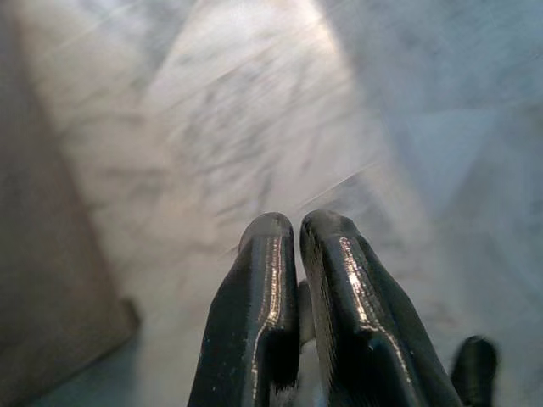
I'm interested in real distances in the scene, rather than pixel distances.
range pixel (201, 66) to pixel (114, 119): 24 cm
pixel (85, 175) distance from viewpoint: 80 cm
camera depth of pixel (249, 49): 72 cm
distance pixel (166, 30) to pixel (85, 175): 38 cm
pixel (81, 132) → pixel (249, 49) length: 45 cm
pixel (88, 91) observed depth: 82 cm
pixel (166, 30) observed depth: 77 cm
